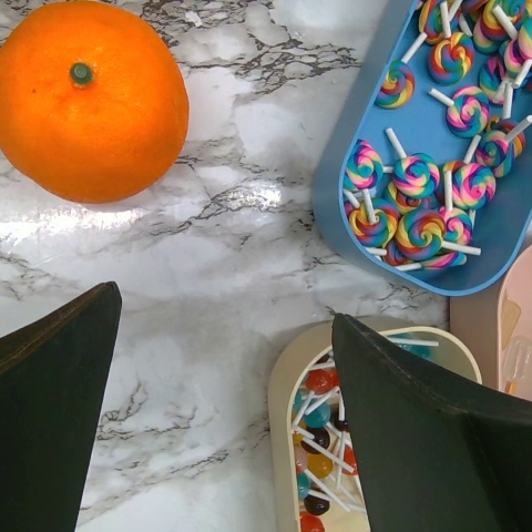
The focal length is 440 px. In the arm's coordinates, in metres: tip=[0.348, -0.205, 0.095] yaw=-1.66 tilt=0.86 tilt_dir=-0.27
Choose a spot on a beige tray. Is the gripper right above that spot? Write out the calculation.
Beige tray: pixel (311, 344)
Spot straight below the gripper: (196, 303)
Gap right in the image ≈ 0.052 m
Gap up in the image ≈ -0.018 m
Image right, in the arm's axes = (cos(yaw), sin(yaw)) = (cos(-1.66), sin(-1.66)) = (-0.089, -0.996)
Image up, in the arm's axes = (-sin(yaw), cos(yaw)) = (0.996, -0.089)
Move = gap right * image right + gap up * image up = 0.052 * (-0.089, -0.996) + (-0.018) * (0.996, -0.089) = (-0.023, -0.050) m
New position = tip + move = (0.348, -0.205) + (-0.023, -0.050) = (0.325, -0.255) m
Distance to move = sqrt((-0.023)^2 + (-0.050)^2) = 0.055 m
Lined up (within 0.02 m)? 0.055 >= 0.02, so no
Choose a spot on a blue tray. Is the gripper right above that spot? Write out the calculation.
Blue tray: pixel (418, 122)
Spot straight below the gripper: (196, 303)
Gap right in the image ≈ 0.120 m
Gap up in the image ≈ 0.097 m
Image right, in the arm's axes = (cos(yaw), sin(yaw)) = (cos(-1.66), sin(-1.66)) = (-0.089, -0.996)
Image up, in the arm's axes = (-sin(yaw), cos(yaw)) = (0.996, -0.089)
Move = gap right * image right + gap up * image up = 0.120 * (-0.089, -0.996) + 0.097 * (0.996, -0.089) = (0.086, -0.128) m
New position = tip + move = (0.348, -0.205) + (0.086, -0.128) = (0.434, -0.333) m
Distance to move = sqrt(0.086^2 + (-0.128)^2) = 0.154 m
Lined up (within 0.02 m)? 0.154 >= 0.02, so no
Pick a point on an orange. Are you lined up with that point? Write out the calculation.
Orange: pixel (88, 99)
Spot straight below the gripper: (196, 303)
Gap right in the image ≈ -0.044 m
Gap up in the image ≈ 0.076 m
Image right, in the arm's axes = (cos(yaw), sin(yaw)) = (cos(-1.66), sin(-1.66)) = (-0.089, -0.996)
Image up, in the arm's axes = (-sin(yaw), cos(yaw)) = (0.996, -0.089)
Move = gap right * image right + gap up * image up = -0.044 * (-0.089, -0.996) + 0.076 * (0.996, -0.089) = (0.080, 0.037) m
New position = tip + move = (0.348, -0.205) + (0.080, 0.037) = (0.428, -0.168) m
Distance to move = sqrt(0.080^2 + 0.037^2) = 0.088 m
Lined up (within 0.02 m)? 0.088 >= 0.02, so no
